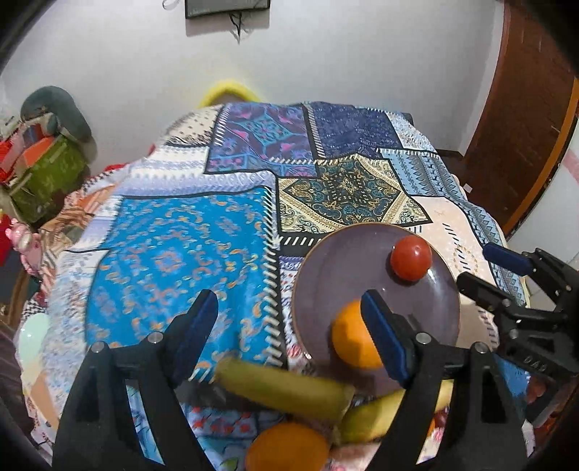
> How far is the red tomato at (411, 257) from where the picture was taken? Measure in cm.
About 20.4 cm from the camera.
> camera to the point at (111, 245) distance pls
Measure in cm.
It's 22.2 cm away.
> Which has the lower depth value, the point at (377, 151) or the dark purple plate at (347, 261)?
The dark purple plate at (347, 261) is nearer.
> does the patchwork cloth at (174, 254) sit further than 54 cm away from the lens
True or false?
False
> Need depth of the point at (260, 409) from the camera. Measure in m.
It's about 0.152 m away.
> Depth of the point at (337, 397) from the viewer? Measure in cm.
It's roughly 12.9 cm from the lens.
